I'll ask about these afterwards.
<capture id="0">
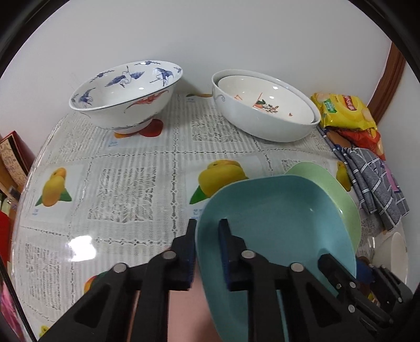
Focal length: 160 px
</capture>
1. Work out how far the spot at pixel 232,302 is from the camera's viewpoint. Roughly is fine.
About 9 cm
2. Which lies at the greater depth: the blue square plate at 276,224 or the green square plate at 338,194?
The green square plate
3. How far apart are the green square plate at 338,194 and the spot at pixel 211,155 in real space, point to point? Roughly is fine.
About 19 cm
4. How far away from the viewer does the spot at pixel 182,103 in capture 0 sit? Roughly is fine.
About 28 cm
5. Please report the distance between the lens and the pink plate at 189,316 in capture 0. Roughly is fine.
About 11 cm
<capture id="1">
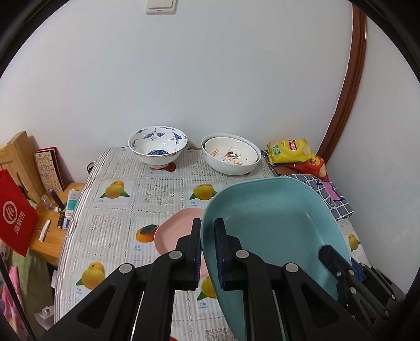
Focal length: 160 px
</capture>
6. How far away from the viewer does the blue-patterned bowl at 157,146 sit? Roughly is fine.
About 52 cm
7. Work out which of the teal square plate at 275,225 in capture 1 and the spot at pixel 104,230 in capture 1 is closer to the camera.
The teal square plate at 275,225 in capture 1
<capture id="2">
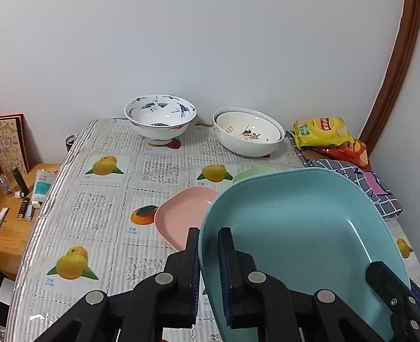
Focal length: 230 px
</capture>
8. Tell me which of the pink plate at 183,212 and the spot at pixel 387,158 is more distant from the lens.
The spot at pixel 387,158
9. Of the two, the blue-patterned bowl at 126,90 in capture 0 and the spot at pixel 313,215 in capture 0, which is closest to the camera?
The spot at pixel 313,215 in capture 0
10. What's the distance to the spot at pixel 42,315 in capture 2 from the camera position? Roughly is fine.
About 20 cm
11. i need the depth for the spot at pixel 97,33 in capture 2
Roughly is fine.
About 47 cm
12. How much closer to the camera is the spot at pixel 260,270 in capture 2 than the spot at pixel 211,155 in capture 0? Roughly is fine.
9 cm
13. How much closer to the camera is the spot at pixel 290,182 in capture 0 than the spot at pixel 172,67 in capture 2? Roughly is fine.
43 cm
